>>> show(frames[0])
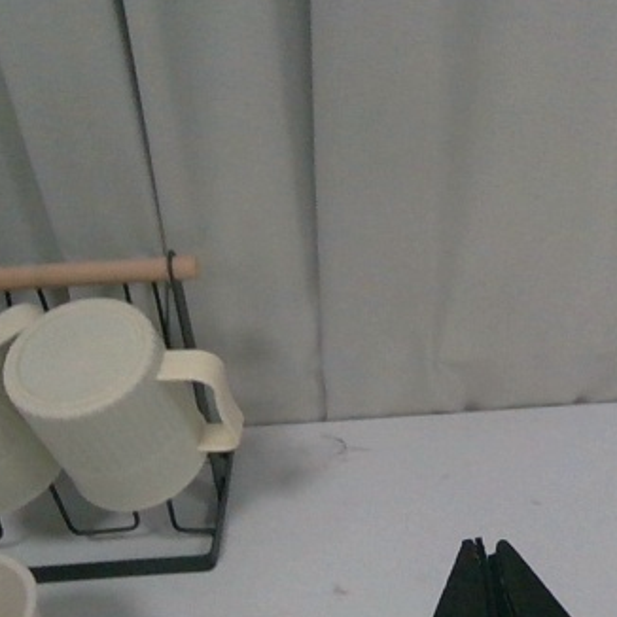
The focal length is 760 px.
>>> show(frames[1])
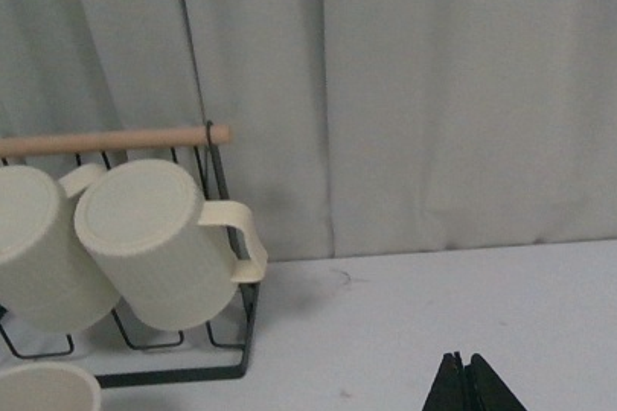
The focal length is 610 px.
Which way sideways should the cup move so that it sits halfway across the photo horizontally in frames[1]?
Right
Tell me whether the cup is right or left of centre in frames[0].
Left
